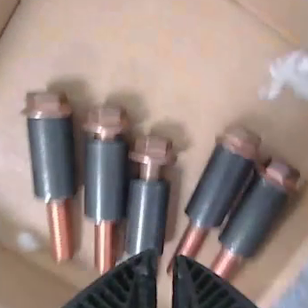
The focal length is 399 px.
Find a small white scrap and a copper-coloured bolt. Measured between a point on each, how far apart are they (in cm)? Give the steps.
Small white scrap: pixel (305, 75), depth ~ 16.3 cm
Copper-coloured bolt: pixel (61, 232), depth ~ 17.8 cm
Gap in the image plane ~ 12.3 cm
Depth gap = 17.8 - 16.3 = 1.5 cm
Total distance = sqrt(gap in the image plane**2 + depth gap**2) = sqrt(12.3**2 + 1.5**2) = 12.4 cm
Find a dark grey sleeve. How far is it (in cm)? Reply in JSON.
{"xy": [49, 160], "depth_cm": 16.5}
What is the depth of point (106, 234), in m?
0.177
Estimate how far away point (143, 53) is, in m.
0.173
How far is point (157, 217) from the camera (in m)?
0.171
